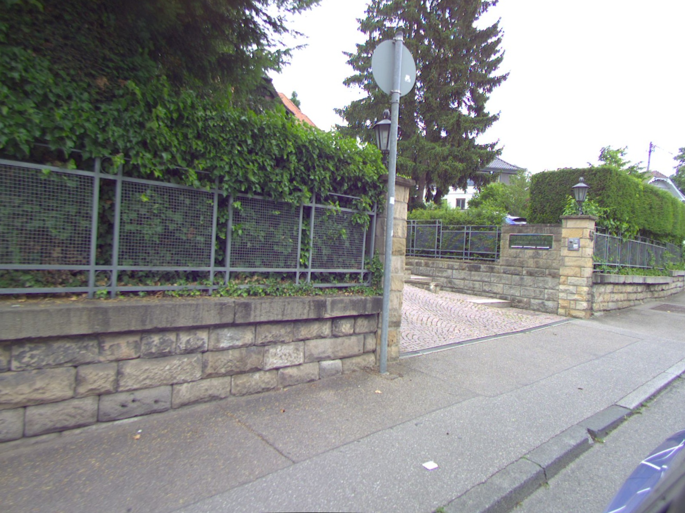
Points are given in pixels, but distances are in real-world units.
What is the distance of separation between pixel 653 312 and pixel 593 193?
119 inches

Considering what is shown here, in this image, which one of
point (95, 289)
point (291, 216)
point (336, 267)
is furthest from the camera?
point (336, 267)

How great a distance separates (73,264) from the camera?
9.23ft

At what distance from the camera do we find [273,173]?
3.87 metres

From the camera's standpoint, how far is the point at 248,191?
12.2 feet

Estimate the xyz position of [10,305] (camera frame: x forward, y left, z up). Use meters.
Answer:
(2.48, 2.05, -0.29)

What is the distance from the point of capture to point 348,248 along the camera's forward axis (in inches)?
189

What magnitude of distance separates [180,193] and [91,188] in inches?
25.5

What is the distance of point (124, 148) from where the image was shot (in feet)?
10.0

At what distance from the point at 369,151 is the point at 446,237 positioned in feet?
24.8

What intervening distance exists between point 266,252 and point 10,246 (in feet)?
6.71

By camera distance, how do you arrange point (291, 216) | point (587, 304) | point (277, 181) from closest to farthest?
point (277, 181), point (291, 216), point (587, 304)

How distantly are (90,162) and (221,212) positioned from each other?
3.58 ft

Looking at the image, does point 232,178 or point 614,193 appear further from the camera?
point 614,193

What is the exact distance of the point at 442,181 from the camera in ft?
78.3

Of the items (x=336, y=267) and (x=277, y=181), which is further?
(x=336, y=267)

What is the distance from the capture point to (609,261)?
10.3 meters

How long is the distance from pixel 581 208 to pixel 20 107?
10189mm

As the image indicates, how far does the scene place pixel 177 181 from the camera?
3.41 m

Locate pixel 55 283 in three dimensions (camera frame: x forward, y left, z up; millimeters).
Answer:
(2928, 2064, -187)

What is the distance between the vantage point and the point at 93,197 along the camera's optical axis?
9.97 feet

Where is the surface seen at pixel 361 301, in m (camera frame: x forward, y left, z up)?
(4.54, -0.20, -0.46)

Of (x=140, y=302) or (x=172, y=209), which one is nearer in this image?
(x=140, y=302)
